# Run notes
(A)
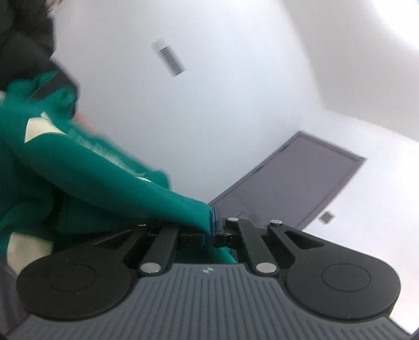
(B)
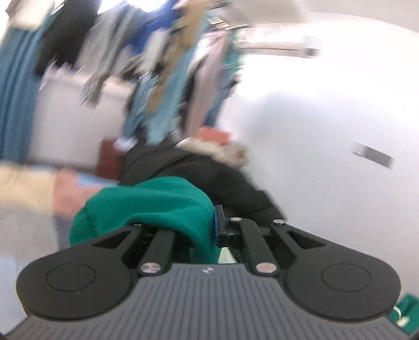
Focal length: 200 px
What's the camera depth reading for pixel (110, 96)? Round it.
1.9 meters
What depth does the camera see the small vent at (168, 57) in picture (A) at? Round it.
1.5 meters
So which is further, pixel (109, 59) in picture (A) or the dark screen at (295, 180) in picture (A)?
the dark screen at (295, 180) in picture (A)
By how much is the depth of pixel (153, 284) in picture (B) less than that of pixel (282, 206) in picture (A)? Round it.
1.6 meters
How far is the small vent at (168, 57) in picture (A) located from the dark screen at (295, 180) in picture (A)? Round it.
1.7 meters
